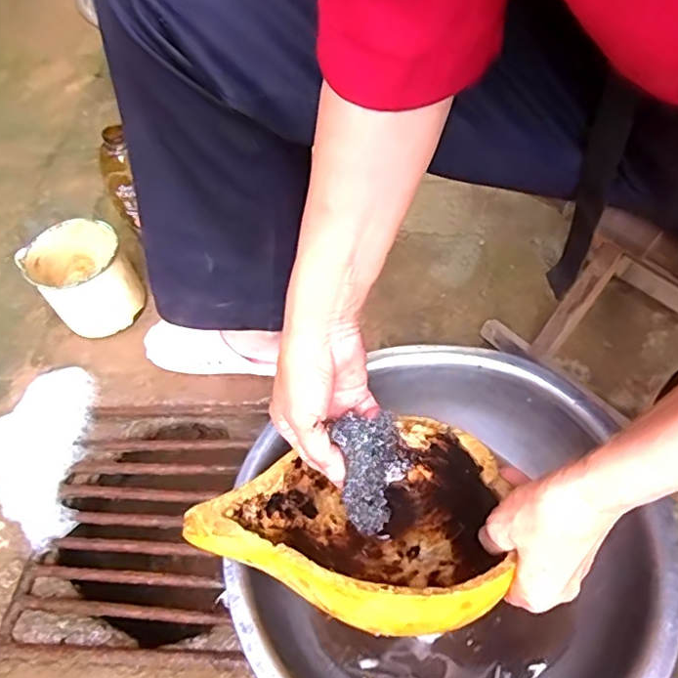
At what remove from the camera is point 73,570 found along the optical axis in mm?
569

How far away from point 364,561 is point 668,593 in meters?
0.234

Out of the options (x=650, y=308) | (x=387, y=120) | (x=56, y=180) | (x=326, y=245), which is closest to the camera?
(x=387, y=120)

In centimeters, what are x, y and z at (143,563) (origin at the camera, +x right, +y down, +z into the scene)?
(-20.0, 22.9, 57.3)

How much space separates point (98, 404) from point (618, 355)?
2.040 feet

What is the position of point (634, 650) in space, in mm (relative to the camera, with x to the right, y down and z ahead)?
(216, 227, 400)

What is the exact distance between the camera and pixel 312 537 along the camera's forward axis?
476mm

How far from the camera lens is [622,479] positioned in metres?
0.306

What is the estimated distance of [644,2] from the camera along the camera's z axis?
20.5 cm

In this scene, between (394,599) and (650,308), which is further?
(650,308)

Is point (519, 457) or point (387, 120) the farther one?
point (519, 457)

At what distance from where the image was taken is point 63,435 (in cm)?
65.4

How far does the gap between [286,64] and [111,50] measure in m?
0.128

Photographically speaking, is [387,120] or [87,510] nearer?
[387,120]

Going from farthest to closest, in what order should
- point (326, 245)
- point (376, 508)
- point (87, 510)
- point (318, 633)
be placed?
point (87, 510)
point (318, 633)
point (376, 508)
point (326, 245)

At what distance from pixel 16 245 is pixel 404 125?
29.74 inches

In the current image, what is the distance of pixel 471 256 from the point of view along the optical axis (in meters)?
0.775

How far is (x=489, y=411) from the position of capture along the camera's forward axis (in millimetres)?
556

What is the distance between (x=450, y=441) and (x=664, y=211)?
24.4 cm

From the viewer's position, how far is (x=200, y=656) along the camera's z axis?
1.679 feet

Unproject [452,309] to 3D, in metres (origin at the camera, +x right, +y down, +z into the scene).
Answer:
(0.146, -0.038, 0.719)

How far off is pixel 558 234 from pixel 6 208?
83.9 centimetres

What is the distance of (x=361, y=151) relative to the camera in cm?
33.2
